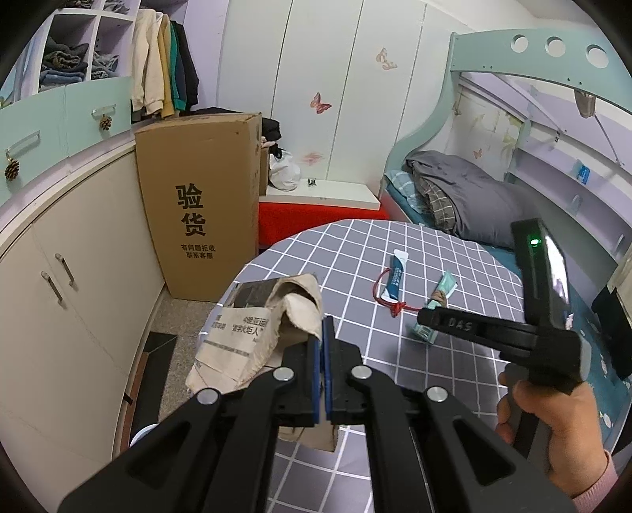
[request] What's the length of the vector from the point at (498, 178) to the point at (353, 312) (centimeters)?
[reply] 212.8 centimetres
[request] Which lies at a shorter distance from the camera: the point at (245, 452) or the point at (239, 396)?
[reply] the point at (245, 452)
[request] Of the point at (498, 178) and the point at (449, 91), which sits deeper in the scene?
[reply] the point at (498, 178)
[request] Does the point at (113, 266) or the point at (172, 300) sit farther from the camera?
[reply] the point at (172, 300)
[request] Give me the depth of the point at (353, 312). Answer in centimeters.
[reply] 26.7 centimetres
